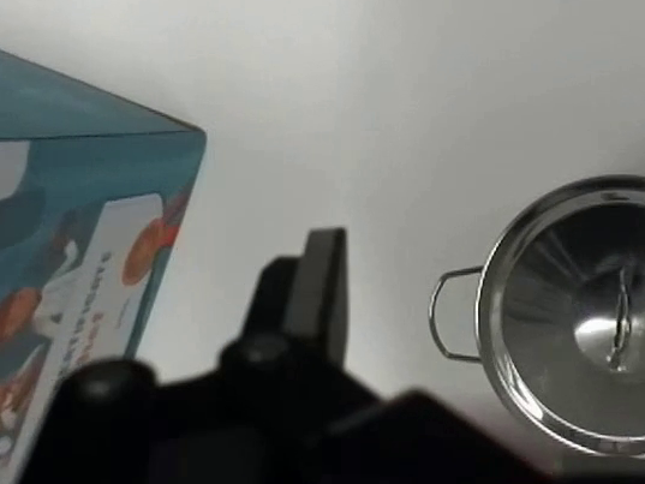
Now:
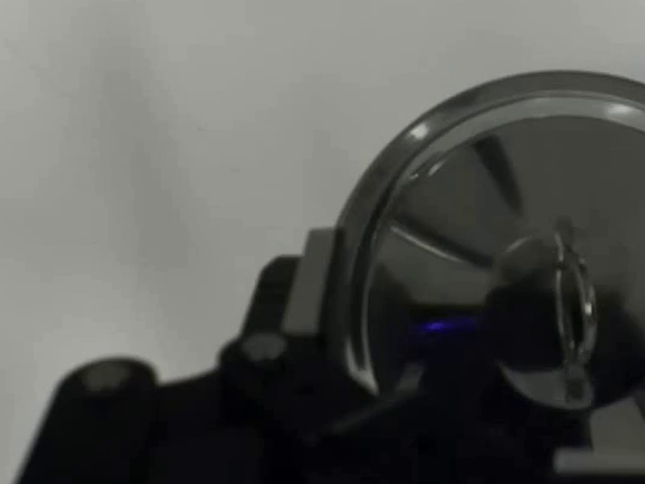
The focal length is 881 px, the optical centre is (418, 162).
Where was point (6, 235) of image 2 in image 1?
[283, 175]
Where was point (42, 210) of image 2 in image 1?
[307, 163]
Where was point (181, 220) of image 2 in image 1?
[393, 184]
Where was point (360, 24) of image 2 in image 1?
[529, 70]
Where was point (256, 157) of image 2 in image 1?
[446, 151]
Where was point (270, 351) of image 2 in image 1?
on the gripper
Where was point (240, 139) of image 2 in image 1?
[437, 137]
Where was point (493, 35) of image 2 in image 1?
[620, 92]
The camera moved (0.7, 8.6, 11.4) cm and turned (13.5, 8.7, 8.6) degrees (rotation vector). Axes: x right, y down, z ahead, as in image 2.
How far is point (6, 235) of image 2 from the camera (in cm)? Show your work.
Match in image 1: (283, 175)
Lens distortion: small
With the camera's turn undone = (283, 175) rotated by (-13.5, -8.7, -8.6) degrees = (154, 424)
Parallax in y = 424 - 235 = 189 px
Pixels from centre = 424 - 162 = 262 px
Depth = (focal length × move down - pixels from centre × move ahead) / parallax = (881 × 8.6 - 262 × 11.4) / 189 = (7576.6 - 2986.8) / 189 = 4589.8 / 189 = 24.3 cm
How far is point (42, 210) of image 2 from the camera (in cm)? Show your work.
Match in image 1: (307, 163)
Lens distortion: small
With the camera's turn undone = (307, 163) rotated by (-13.5, -8.7, -8.6) degrees = (179, 406)
Parallax in y = 406 - 210 = 196 px
Pixels from centre = 406 - 162 = 244 px
Depth = (focal length × move down - pixels from centre × move ahead) / parallax = (881 × 8.6 - 244 × 11.4) / 196 = (7576.6 - 2781.6) / 196 = 4795 / 196 = 24.5 cm
